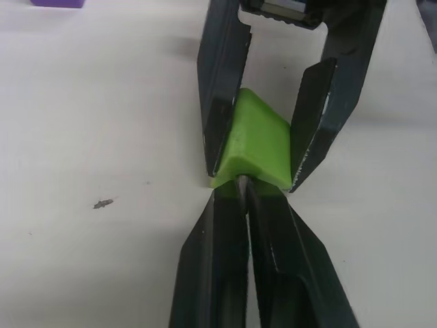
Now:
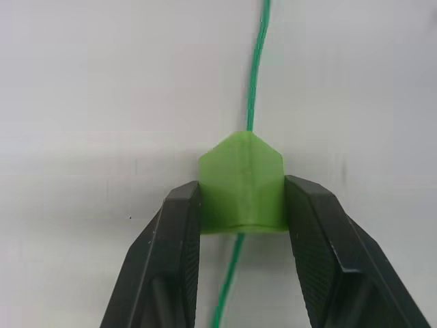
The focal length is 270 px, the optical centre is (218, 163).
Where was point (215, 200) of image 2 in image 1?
moved
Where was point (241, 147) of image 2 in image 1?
moved
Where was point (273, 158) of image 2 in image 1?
moved
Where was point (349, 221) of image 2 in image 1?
on the gripper
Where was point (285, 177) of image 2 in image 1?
moved
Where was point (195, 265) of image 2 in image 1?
on the gripper
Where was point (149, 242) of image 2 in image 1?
on the gripper
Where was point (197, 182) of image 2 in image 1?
moved
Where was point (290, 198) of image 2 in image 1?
on the gripper
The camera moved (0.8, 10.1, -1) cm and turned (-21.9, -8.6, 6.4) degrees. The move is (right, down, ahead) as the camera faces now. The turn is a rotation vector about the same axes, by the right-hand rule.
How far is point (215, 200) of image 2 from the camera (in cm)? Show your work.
Same point in image 1: it moved, so can't triangulate
Depth ≈ 9.0 cm
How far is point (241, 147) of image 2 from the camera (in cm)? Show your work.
Same point in image 1: it moved, so can't triangulate
Depth ≈ 8.8 cm
